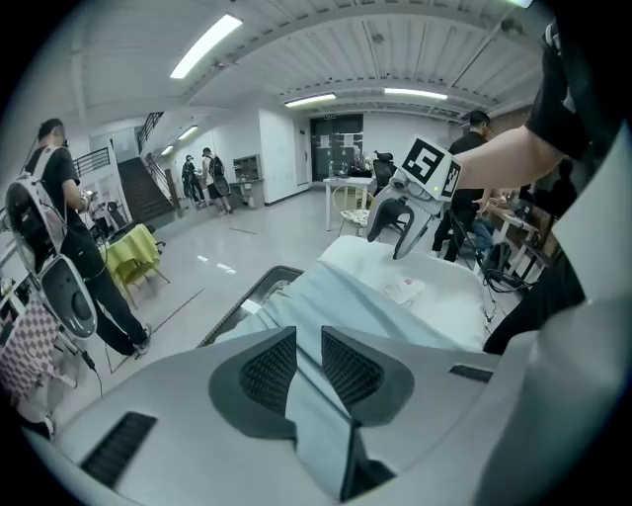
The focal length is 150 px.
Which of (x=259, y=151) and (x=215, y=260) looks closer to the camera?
(x=215, y=260)

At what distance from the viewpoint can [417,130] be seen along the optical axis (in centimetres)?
302.8

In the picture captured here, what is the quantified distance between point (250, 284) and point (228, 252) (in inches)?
31.33

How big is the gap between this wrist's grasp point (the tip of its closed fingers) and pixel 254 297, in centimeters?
34.3

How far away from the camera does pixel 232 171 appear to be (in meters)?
3.458

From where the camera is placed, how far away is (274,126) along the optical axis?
2.998 metres

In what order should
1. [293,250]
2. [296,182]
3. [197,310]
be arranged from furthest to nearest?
1. [296,182]
2. [293,250]
3. [197,310]

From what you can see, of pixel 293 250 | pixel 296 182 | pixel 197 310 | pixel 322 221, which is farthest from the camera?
pixel 296 182

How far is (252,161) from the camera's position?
3.134 metres

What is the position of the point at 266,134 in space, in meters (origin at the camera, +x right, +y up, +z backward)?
(-1.100, 2.812, -2.903)

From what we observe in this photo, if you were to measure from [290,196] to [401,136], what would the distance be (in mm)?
3837

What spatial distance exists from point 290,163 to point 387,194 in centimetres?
461.3

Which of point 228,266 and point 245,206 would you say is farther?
point 245,206

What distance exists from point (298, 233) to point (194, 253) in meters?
1.621

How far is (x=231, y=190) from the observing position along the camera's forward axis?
3.575 metres

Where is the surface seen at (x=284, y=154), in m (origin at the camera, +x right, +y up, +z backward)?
(-0.768, 2.749, -3.672)

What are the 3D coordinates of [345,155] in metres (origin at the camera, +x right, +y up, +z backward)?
(1.116, 3.340, -4.500)

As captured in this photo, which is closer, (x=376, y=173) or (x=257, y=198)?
(x=376, y=173)

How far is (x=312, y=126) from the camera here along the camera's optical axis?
14.097 feet

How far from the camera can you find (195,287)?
1311 mm

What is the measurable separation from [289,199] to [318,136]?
269.5 cm

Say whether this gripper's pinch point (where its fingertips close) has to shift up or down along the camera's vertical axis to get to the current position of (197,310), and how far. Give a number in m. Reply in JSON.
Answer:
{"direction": "down", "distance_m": 0.458}

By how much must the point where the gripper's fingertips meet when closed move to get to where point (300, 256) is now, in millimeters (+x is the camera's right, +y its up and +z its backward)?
(-147, 14, -1620)

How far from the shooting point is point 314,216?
2831mm

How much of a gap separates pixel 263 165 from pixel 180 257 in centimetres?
267.9

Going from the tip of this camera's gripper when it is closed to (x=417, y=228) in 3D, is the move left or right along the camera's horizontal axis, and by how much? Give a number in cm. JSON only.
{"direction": "right", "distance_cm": 16.5}

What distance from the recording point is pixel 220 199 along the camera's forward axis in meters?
3.286
